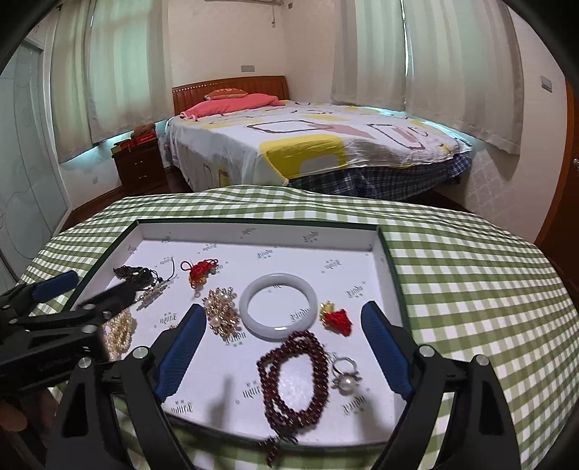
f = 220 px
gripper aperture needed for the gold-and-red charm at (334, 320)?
Around 19 millimetres

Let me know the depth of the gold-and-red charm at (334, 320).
Around 169 millimetres

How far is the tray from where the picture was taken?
Around 236 millimetres

